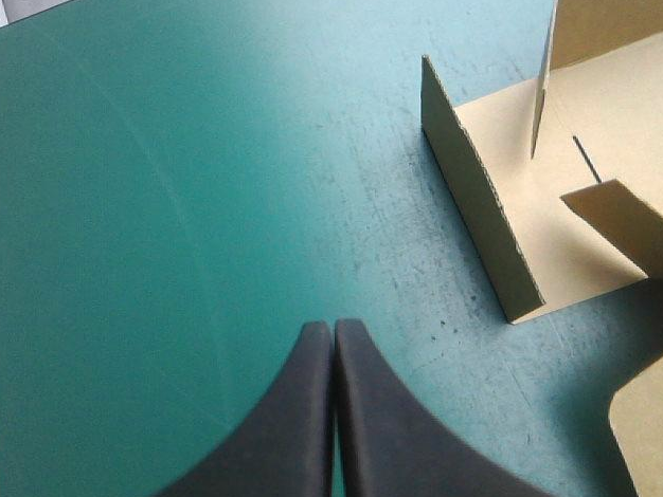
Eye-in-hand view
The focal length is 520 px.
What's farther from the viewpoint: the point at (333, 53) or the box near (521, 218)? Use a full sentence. Seen from the camera, of the point at (333, 53) and the box near (521, 218) the further one is the point at (333, 53).
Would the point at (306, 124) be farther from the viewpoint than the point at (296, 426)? yep
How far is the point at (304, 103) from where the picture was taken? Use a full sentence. In camera coordinates, the point at (304, 103) has a depth of 469 mm.
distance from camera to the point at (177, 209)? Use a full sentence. From the lens, the point at (177, 209) is about 460 mm away.
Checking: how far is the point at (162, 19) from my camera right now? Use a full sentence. The camera is separated from the point at (162, 19) by 521 mm.
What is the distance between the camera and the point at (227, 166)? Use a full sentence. The distance between the lens and the point at (227, 166) is 464 mm.
